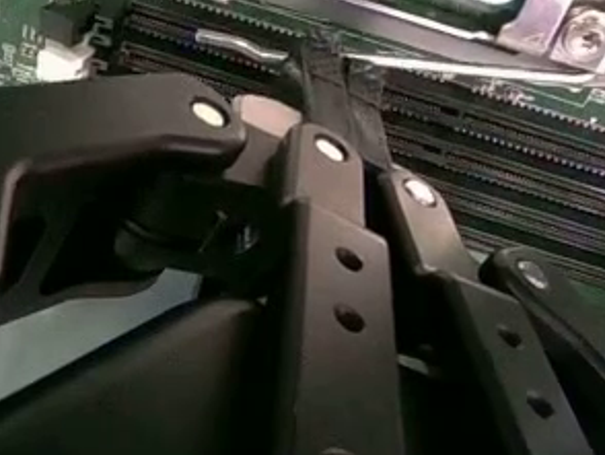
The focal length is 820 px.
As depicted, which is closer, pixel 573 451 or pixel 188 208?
pixel 573 451

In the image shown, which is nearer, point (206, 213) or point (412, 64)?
point (206, 213)

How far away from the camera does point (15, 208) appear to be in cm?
8.2

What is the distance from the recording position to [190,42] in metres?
0.162

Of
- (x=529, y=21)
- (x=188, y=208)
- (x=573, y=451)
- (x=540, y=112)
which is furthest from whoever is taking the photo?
(x=540, y=112)

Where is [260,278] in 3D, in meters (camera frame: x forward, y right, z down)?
(0.100, -0.005, 0.006)

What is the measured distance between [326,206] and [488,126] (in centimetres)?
7.6

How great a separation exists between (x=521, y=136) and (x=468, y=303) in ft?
0.264

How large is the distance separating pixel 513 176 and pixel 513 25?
0.039 metres

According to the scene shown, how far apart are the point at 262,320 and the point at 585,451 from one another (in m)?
0.034

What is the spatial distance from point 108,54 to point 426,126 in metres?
0.067

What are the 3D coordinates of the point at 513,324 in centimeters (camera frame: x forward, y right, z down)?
(9.9, 2.5, 1.1)

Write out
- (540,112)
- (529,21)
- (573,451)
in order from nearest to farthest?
(573,451) → (529,21) → (540,112)

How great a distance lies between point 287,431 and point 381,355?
0.057 feet

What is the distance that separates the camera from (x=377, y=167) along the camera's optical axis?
0.127 m

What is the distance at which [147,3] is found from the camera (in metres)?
0.159

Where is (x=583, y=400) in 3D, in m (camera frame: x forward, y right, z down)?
(0.107, 0.035, 0.021)

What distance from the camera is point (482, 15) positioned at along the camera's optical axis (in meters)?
0.150

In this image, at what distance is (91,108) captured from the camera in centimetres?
9.8

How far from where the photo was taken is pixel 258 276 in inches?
4.01

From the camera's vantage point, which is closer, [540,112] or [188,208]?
[188,208]

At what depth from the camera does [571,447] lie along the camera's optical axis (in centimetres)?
8.2

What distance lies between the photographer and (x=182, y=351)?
8.0 centimetres
